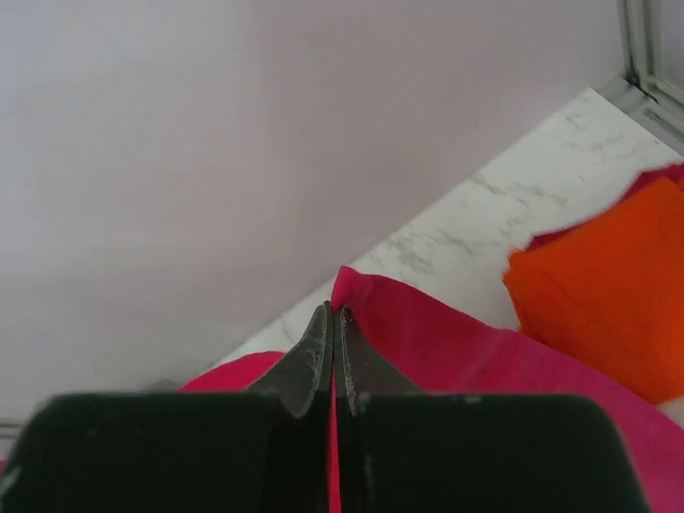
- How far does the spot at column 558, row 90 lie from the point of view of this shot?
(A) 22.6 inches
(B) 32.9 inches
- (A) 22.6 inches
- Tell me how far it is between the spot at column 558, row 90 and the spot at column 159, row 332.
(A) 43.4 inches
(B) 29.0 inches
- (B) 29.0 inches
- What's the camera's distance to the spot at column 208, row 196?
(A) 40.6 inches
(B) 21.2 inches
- (B) 21.2 inches
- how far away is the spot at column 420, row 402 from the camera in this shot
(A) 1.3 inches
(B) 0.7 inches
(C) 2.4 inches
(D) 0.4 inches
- (A) 1.3 inches
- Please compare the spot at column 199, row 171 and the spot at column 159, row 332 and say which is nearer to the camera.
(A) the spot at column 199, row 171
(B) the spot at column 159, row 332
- (A) the spot at column 199, row 171
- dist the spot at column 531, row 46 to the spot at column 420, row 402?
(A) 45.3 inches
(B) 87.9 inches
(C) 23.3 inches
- (C) 23.3 inches
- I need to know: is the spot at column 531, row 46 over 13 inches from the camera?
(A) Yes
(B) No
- (A) Yes
